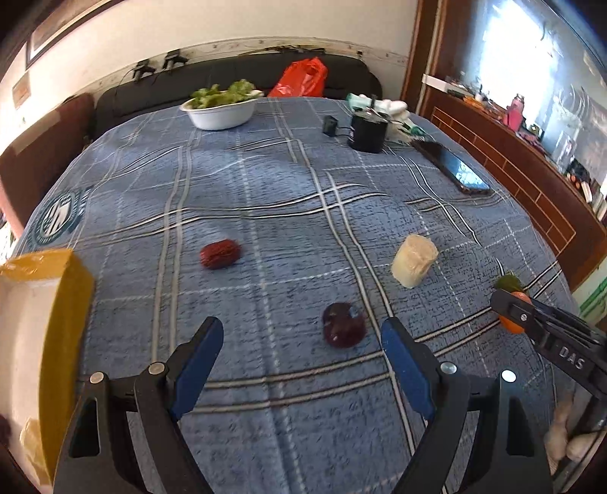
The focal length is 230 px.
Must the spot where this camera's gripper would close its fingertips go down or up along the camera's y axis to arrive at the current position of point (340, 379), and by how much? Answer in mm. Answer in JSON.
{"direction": "down", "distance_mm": 41}

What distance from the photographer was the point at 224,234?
192mm

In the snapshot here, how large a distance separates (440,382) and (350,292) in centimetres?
11.1

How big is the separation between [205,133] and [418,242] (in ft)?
1.216

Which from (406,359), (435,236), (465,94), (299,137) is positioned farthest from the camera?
(465,94)

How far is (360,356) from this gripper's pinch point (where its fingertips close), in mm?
50

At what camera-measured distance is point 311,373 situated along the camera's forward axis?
13.1cm

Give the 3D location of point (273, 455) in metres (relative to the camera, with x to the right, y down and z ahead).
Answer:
(-0.017, 0.113, 0.096)

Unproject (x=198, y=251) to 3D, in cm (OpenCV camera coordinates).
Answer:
(-8.7, -0.4, 18.2)

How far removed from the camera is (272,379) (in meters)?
0.127

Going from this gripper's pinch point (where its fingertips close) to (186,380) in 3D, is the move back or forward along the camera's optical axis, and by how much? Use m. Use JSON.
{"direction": "back", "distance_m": 0.064}

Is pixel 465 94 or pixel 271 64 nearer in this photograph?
pixel 465 94

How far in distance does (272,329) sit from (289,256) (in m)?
0.062

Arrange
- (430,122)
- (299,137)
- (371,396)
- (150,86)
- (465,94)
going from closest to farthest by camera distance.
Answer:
(371,396) → (299,137) → (430,122) → (465,94) → (150,86)

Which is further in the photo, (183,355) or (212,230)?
(212,230)

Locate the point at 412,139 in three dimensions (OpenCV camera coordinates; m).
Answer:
(0.201, -0.214, 0.357)

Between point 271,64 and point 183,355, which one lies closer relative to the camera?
point 183,355

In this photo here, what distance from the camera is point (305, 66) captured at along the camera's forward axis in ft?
2.478

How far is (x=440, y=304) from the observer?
16.6 cm

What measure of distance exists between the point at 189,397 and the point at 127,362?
0.330ft

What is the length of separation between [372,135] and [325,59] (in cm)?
122.4

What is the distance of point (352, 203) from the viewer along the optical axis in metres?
0.215

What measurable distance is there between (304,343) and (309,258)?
0.226 feet

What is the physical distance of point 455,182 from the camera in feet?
0.914

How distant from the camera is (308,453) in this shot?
98 mm

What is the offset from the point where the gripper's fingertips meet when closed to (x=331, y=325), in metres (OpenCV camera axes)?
(0.017, 0.006, 0.003)

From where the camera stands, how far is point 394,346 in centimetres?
9.3
